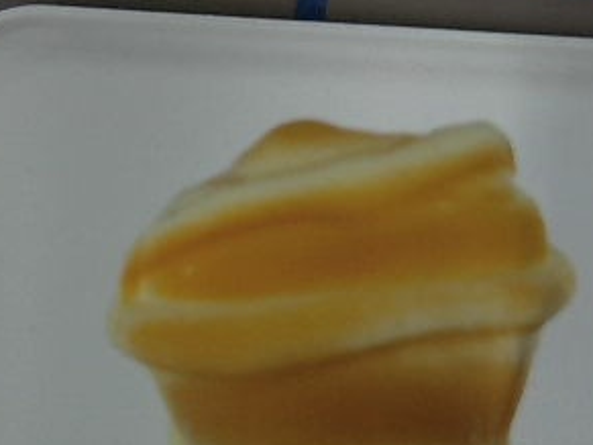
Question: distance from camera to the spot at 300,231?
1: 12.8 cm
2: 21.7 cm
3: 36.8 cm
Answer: 1

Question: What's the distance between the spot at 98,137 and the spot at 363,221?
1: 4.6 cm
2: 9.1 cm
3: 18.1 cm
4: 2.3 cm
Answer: 3

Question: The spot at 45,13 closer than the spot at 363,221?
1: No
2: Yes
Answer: 1

